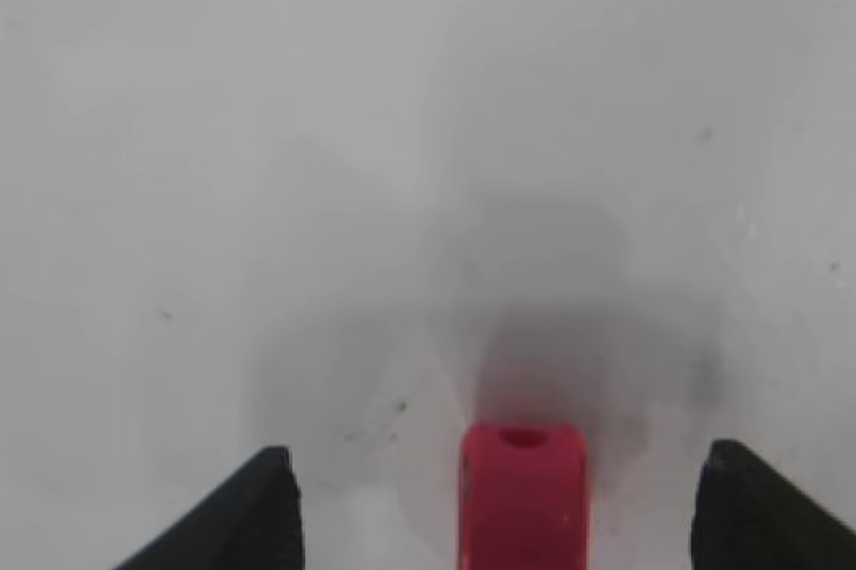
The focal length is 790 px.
So how far away from us is the red sharpener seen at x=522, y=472 in this picture? Give it in millimeters. A rough figure will do.
119mm
Sideways distance, fingertips to the red sharpener? Give it in millimeters. A rough figure will do.
Right: 4mm
